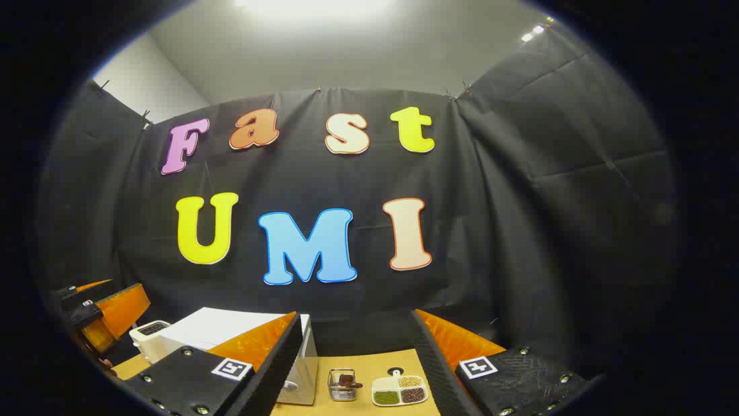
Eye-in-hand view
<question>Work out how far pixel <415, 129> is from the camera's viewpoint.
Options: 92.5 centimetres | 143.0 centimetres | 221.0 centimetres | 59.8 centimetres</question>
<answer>92.5 centimetres</answer>
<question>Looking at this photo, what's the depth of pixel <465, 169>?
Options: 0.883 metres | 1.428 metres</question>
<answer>0.883 metres</answer>
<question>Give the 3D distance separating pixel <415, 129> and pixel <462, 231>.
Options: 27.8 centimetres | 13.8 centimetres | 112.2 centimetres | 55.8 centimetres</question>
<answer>55.8 centimetres</answer>
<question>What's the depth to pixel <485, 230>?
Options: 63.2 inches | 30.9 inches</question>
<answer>30.9 inches</answer>
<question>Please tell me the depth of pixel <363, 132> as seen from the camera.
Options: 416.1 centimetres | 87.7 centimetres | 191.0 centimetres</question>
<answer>87.7 centimetres</answer>
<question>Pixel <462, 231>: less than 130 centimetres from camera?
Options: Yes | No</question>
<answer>Yes</answer>
